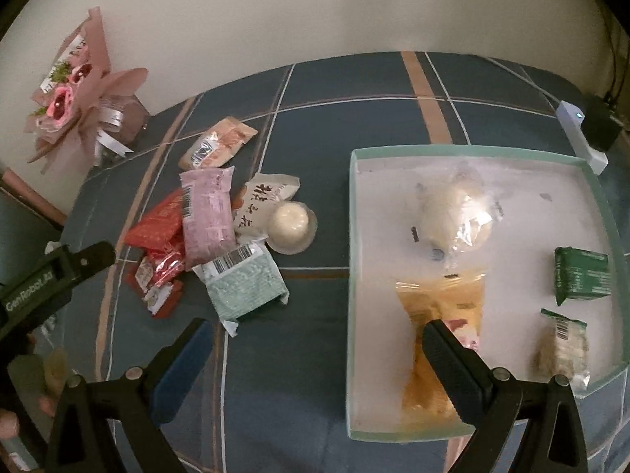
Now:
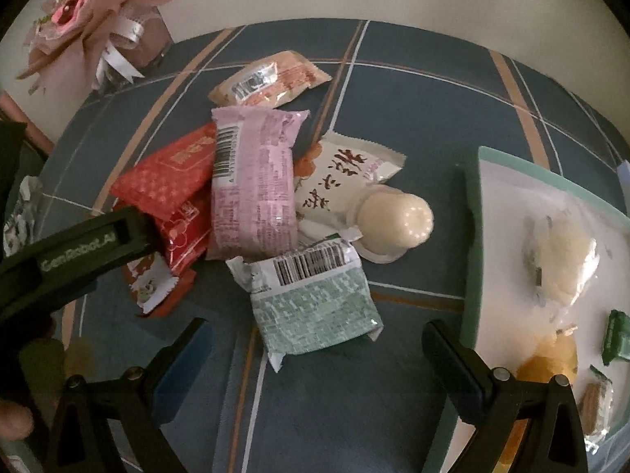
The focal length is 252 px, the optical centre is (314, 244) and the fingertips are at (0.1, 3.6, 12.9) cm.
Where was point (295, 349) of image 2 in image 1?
[234, 313]
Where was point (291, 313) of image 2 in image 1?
[226, 290]
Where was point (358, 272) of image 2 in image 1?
[261, 258]
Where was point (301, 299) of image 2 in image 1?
[231, 280]
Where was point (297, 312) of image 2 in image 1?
[230, 289]
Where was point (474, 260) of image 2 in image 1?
[351, 237]
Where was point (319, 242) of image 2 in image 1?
[238, 245]
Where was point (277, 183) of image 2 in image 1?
[216, 216]
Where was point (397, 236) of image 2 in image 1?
[282, 231]
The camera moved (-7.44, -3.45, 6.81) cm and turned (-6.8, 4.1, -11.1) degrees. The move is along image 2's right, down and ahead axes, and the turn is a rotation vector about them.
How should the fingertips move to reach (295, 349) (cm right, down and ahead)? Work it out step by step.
In image 1: (234, 313)
Lens distortion: too large to triangulate
Depth ≈ 11.8 cm
Right of the camera ≈ -0.9 cm
Down from the camera ≈ 5.3 cm
From the fingertips = (right, down, depth) − fingertips = (-0.9, 5.3, 11.8) − (0.1, 3.6, 12.9) = (-1.0, 1.7, -1.1) cm
Would closing now pinch that exact spot? maybe
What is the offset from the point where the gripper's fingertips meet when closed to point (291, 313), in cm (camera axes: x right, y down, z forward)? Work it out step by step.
In image 1: (226, 290)
Lens distortion: too large to triangulate
Depth ≈ 11.6 cm
Right of the camera = (x − centre x) × depth ÷ focal length = (291 − 314) × 11.6 ÷ 252 = -1.1 cm
Down from the camera = (y − centre y) × depth ÷ focal length = (313 − 244) × 11.6 ÷ 252 = 3.2 cm
From the fingertips = (right, down, depth) − fingertips = (-1.1, 3.2, 11.6) − (0.1, 3.6, 12.9) = (-1.2, -0.4, -1.3) cm
Would closing now pinch that exact spot? yes
